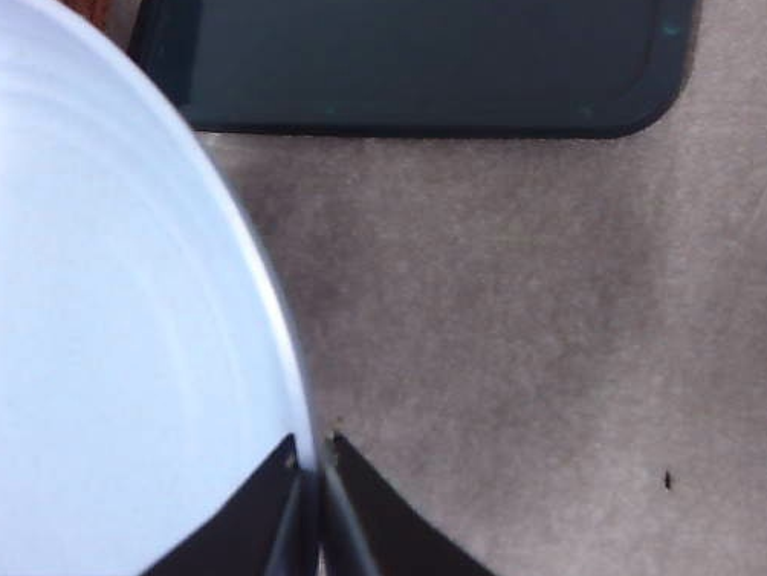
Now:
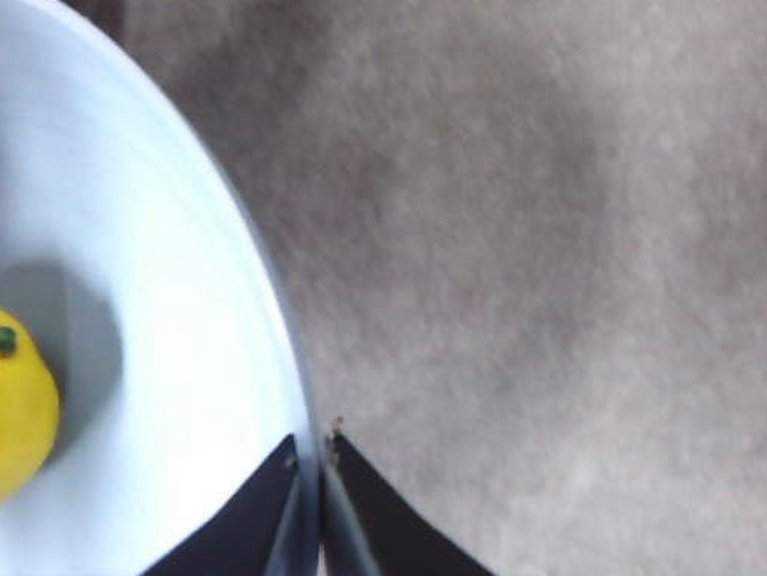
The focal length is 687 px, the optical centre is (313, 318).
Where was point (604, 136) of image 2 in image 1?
[491, 280]
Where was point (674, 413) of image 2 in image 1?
[545, 490]
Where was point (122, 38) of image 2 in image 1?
hidden
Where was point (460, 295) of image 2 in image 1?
[386, 396]
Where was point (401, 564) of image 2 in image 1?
on the gripper
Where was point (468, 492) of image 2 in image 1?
hidden
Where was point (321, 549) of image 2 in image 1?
on the gripper
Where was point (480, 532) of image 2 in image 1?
out of view
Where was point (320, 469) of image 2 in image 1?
on the gripper
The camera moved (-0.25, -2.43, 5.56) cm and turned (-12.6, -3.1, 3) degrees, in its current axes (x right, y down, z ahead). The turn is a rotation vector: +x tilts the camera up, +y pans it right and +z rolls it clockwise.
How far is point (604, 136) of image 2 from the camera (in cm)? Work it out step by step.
In image 1: (491, 280)
Lens distortion: small
With the camera's turn undone = (491, 280) rotated by (12.6, 3.1, -3) degrees = (533, 111)
Shift in x = 533 - 604 = -71 px
Pixels from centre = 533 - 313 = 220 px
Depth = (focal length * move right - pixels from centre * move ahead) / shift = (687 * (-0.25) - 220 * 5.56) / (-71) = (-171.75 - 1223.2) / (-71) = -1394.95 / (-71) = 19.6 cm
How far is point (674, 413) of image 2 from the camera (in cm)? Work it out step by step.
In image 1: (545, 490)
Lens distortion: small
With the camera's turn undone = (545, 490) rotated by (12.6, 3.1, -3) degrees = (585, 324)
Shift in x = 585 - 674 = -89 px
Pixels from centre = 585 - 313 = 272 px
Depth = (focal length * move right - pixels from centre * move ahead) / shift = (687 * (-0.25) - 272 * 5.56) / (-89) = (-171.75 - 1512.32) / (-89) = -1684.07 / (-89) = 18.9 cm
